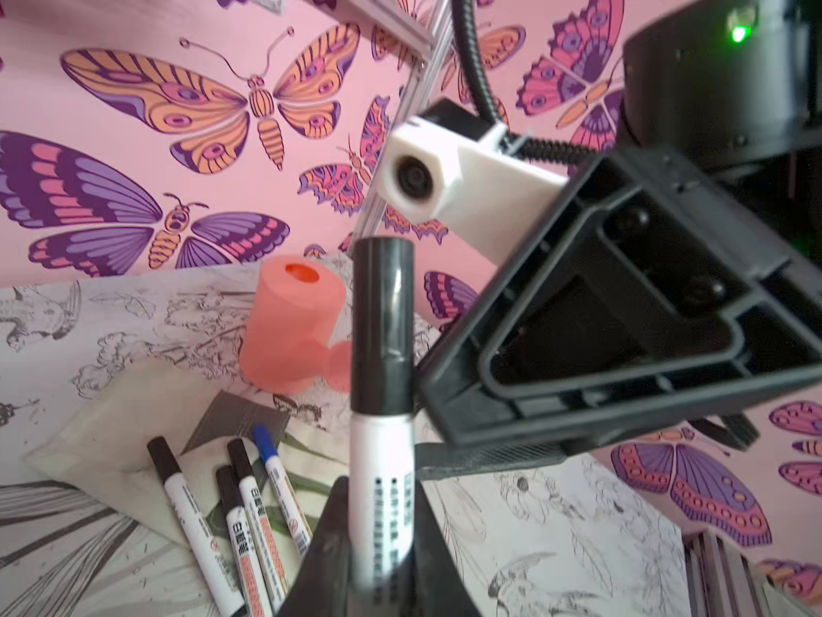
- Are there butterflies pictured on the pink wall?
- Yes, the pink wall is decorated with butterflies.
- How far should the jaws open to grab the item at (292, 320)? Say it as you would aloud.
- ten centimetres
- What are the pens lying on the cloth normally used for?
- They are normally used for writing or drawing marks on a surface.
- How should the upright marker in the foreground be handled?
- Grip it gently around its white body and keep the cap on so the tip doesn't dry out or leave marks.
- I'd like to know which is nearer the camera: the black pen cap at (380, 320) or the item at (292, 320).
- the black pen cap
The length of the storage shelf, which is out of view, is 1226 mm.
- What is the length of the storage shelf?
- The storage shelf is 1226 mm long.
